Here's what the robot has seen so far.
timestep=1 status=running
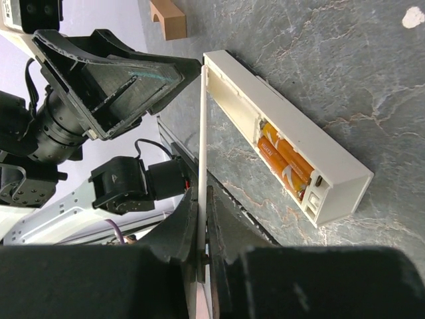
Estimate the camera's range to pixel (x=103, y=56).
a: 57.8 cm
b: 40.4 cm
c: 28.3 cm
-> c: 28.3 cm
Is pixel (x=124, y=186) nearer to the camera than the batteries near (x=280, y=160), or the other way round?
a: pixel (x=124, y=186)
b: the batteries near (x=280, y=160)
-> b: the batteries near (x=280, y=160)
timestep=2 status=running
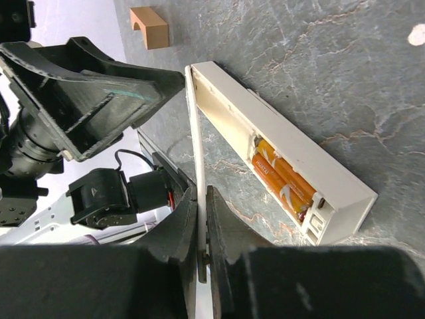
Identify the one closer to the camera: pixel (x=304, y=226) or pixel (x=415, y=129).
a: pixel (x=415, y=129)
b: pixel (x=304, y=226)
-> a: pixel (x=415, y=129)
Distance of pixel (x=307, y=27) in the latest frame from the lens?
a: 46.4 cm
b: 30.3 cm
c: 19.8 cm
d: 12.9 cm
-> d: 12.9 cm
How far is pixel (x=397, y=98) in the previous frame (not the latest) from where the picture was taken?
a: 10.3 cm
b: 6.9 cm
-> a: 10.3 cm
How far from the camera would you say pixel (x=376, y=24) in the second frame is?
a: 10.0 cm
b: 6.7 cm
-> a: 10.0 cm
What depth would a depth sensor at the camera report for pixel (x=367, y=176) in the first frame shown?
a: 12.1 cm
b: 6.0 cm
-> a: 12.1 cm
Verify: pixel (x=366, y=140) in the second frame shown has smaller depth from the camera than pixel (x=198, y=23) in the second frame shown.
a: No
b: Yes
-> b: Yes
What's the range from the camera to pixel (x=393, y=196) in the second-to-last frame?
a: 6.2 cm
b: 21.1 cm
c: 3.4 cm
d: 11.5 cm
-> d: 11.5 cm
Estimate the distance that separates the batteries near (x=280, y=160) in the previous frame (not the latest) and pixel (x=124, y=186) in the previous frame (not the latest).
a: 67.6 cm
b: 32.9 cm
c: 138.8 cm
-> b: 32.9 cm
